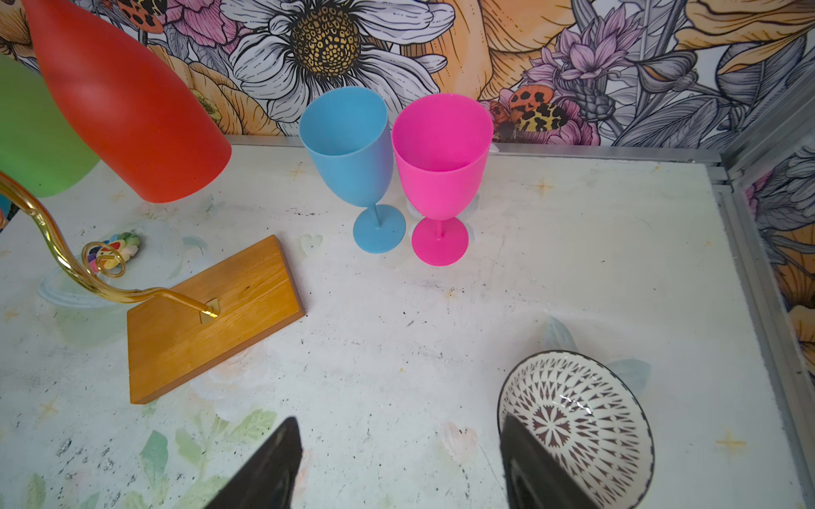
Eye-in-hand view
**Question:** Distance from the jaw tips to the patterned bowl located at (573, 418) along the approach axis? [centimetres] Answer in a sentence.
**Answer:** Looking down the gripper's axis, the fingertips are behind the patterned bowl located at (573, 418) by 11.7 centimetres.

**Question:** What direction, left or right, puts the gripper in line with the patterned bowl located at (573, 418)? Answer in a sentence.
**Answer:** The patterned bowl located at (573, 418) lies to the gripper's right.

